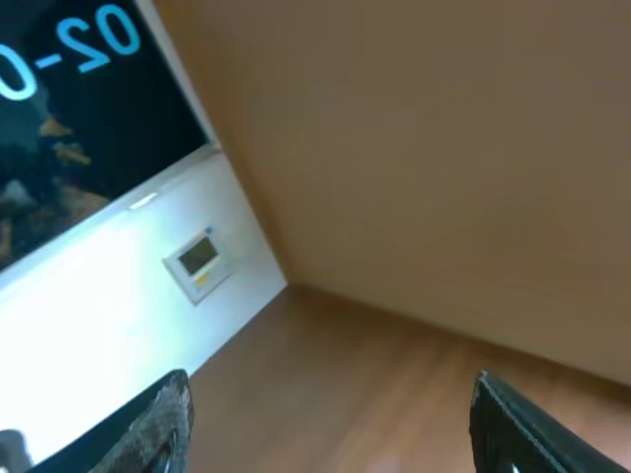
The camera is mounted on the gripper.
Query: what's the real distance the spot at (232,431) to the spot at (105,372)
Result: 0.28 metres
Query: How far is the spot at (105,372) from where the picture was taken?
Result: 0.83 metres
Query: Distance of the spot at (287,284) from the lens?
Result: 1.11 metres
Query: Depth-wise, which is further back, the spot at (33,397) or the spot at (150,346)?
Result: the spot at (150,346)
Query: Along the viewing direction, how far away is the spot at (232,431)?
Result: 0.77 metres
Query: Depth to the spot at (264,276), please.
Result: 1.06 metres
Query: From where this photo was taken, how far away is the spot at (99,206)?
Result: 0.82 metres
